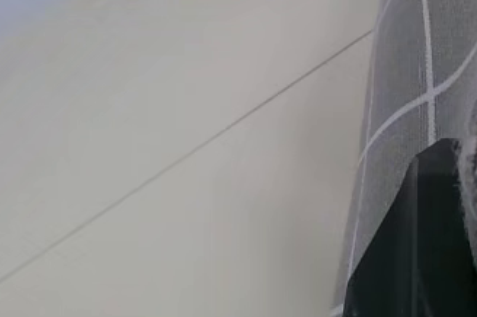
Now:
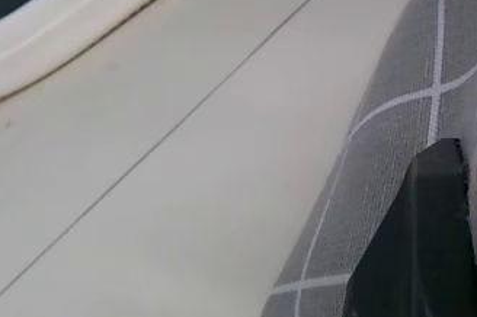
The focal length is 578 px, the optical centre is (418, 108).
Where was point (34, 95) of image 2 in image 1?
out of view
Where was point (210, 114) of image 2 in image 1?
out of view
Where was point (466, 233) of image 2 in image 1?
on the gripper
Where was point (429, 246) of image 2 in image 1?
on the gripper
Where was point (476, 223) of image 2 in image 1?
on the gripper
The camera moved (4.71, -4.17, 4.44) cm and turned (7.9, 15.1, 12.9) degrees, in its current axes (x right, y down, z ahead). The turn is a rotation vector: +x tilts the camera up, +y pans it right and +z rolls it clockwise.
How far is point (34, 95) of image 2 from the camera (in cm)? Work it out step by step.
Match in image 1: out of view, so can't triangulate
Depth ≈ 31.5 cm
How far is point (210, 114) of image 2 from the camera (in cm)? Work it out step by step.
Match in image 1: out of view, so can't triangulate
Depth ≈ 22.7 cm
